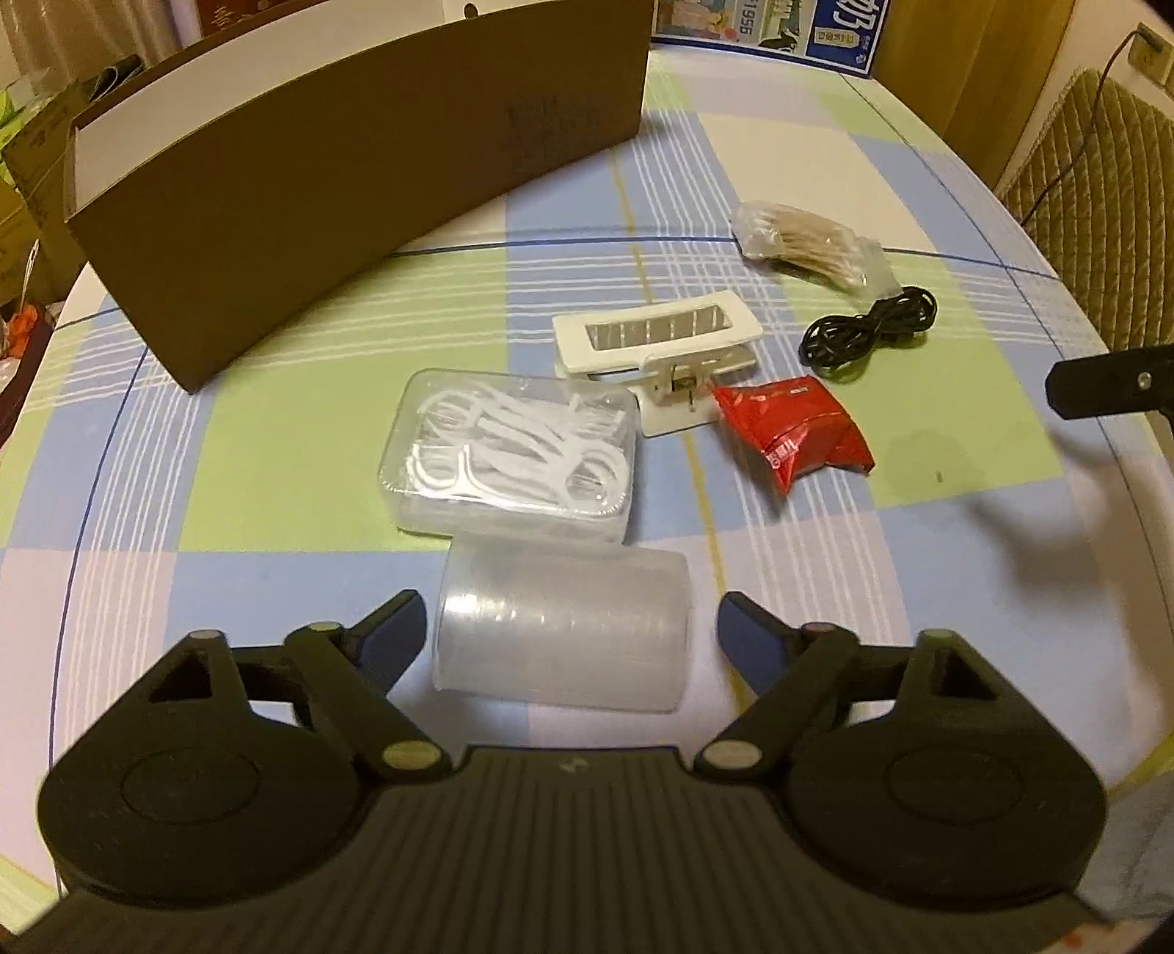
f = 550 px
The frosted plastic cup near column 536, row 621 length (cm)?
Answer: 6.9 cm
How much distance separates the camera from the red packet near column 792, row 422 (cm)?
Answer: 18.7 cm
